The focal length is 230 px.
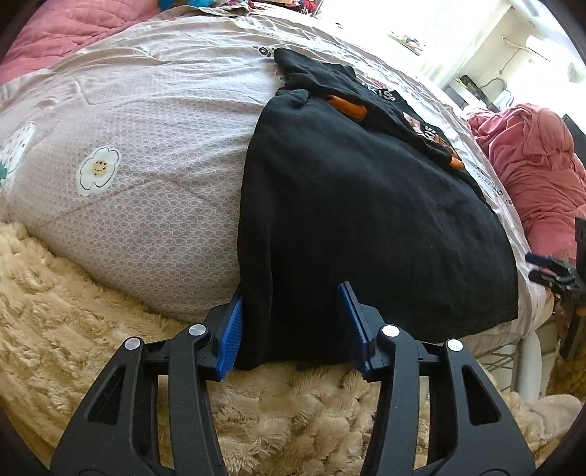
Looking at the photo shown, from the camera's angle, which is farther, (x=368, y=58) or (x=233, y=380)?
(x=368, y=58)

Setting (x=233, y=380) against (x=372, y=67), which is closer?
(x=233, y=380)

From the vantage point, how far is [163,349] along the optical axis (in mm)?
67

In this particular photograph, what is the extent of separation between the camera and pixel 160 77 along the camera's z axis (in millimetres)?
161

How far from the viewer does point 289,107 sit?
0.154 metres

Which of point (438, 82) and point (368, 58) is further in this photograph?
point (438, 82)

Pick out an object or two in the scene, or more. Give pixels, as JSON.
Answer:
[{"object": "shaggy cream blanket", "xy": [73, 330]}]

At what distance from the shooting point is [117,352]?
2.13 inches

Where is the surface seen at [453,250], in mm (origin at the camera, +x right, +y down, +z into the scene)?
(150, 16, 172)

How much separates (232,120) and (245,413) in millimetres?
190

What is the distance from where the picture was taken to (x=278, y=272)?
0.353 feet

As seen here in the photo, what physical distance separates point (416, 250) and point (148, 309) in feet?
0.589

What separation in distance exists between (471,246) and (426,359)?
0.662ft

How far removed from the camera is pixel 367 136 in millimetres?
185

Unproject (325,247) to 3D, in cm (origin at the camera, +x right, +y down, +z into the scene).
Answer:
(1.7, 0.7, 11.7)

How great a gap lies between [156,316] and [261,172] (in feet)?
0.319

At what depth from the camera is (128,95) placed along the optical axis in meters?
0.134

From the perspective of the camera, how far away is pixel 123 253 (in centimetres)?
9.5
